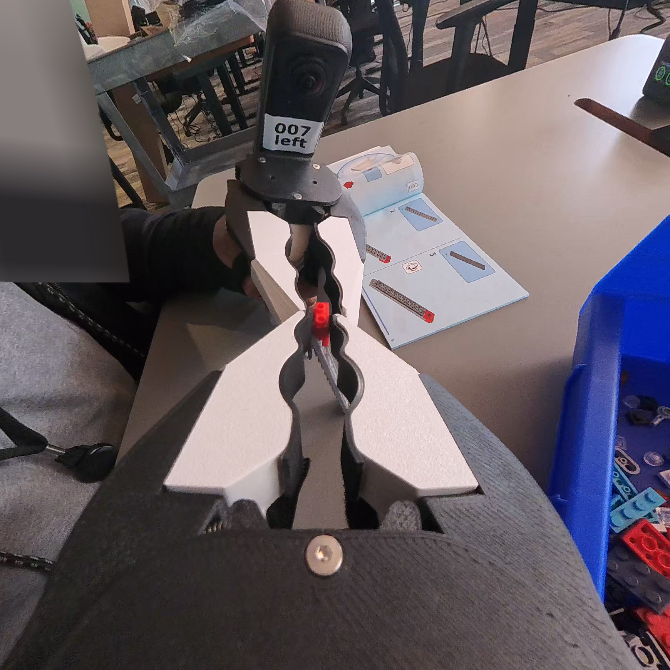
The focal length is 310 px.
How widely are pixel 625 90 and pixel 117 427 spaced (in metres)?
0.73

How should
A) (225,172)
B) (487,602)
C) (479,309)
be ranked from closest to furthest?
(487,602), (479,309), (225,172)

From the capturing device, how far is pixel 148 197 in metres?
2.51

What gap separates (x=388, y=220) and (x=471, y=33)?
98.1 cm

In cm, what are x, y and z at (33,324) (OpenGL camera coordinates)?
(-26.3, 0.9, -26.2)

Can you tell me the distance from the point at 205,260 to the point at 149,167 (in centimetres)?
183.6

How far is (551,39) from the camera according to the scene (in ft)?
8.82

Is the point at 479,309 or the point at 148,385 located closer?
the point at 479,309

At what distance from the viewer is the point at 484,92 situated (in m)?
0.52

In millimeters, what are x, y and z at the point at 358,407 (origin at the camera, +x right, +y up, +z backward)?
(6, -20, -84)

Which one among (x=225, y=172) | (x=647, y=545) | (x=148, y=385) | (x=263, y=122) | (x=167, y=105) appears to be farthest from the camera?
(x=167, y=105)

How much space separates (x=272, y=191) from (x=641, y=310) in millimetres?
245

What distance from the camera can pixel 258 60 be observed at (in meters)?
4.67

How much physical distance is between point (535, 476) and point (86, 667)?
0.737 ft

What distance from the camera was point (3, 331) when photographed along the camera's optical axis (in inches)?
9.35

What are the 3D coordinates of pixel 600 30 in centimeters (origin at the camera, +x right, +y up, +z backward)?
(208.9, 240.0, -258.0)

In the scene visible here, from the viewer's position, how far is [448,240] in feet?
1.09

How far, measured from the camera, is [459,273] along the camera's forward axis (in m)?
0.30

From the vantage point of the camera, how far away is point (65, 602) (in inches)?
1.78

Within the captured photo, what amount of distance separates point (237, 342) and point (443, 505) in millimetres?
284

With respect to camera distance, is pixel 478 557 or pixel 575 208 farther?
pixel 575 208

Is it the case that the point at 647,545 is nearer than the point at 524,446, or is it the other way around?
the point at 647,545

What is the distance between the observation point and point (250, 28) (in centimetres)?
133.4
